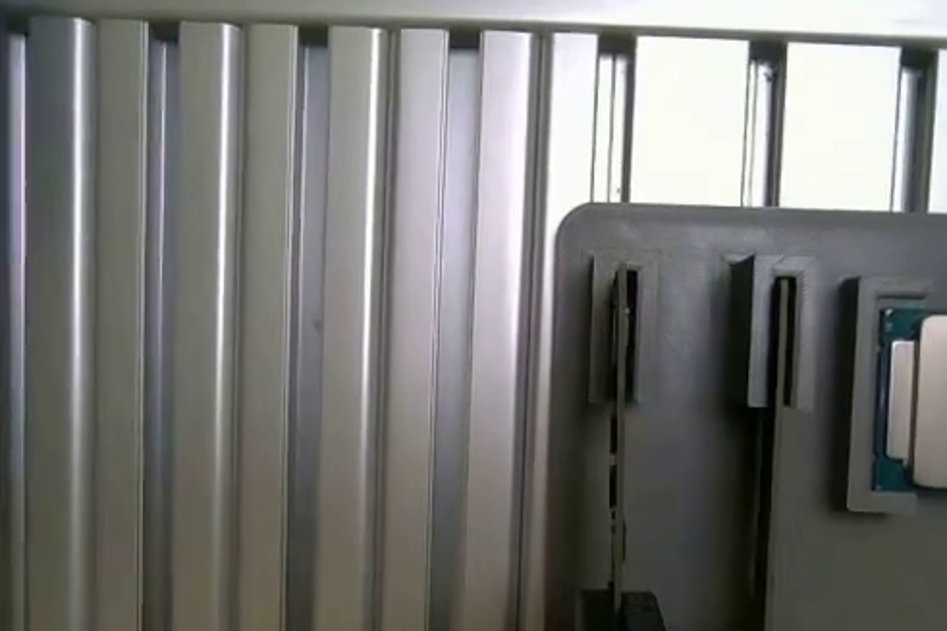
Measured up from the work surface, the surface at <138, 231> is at 0cm.
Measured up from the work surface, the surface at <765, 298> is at 3cm.
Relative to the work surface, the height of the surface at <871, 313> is 2cm.
